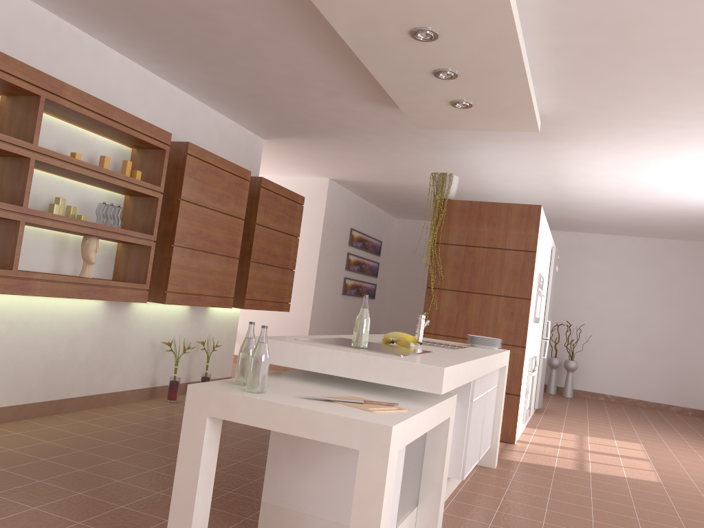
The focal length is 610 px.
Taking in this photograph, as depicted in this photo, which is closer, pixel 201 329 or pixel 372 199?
pixel 201 329

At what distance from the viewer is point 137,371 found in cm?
474

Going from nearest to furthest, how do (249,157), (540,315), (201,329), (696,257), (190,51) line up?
(190,51) < (201,329) < (249,157) < (540,315) < (696,257)

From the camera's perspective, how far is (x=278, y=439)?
2463 mm

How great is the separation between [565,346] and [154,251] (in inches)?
264

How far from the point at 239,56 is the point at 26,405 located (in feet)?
8.54

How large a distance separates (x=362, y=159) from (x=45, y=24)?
3450 millimetres

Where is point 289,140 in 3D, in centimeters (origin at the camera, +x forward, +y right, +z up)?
(608, -62, 123)

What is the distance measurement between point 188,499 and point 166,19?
276 centimetres

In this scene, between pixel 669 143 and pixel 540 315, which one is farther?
pixel 540 315

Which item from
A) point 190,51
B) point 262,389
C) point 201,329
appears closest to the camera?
point 262,389

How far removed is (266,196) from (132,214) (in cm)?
153

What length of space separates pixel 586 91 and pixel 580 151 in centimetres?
139

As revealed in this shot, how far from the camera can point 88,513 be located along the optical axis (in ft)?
8.19

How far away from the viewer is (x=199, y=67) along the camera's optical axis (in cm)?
431

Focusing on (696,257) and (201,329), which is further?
(696,257)

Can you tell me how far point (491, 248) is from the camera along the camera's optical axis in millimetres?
5257

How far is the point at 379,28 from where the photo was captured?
9.96 ft

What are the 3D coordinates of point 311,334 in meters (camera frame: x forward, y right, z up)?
(7.73, -0.51, -0.89)

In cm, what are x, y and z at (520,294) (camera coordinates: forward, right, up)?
(511, 141, -26)

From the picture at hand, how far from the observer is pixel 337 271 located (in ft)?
27.3

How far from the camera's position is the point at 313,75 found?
13.7 feet

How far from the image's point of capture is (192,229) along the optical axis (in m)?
4.61
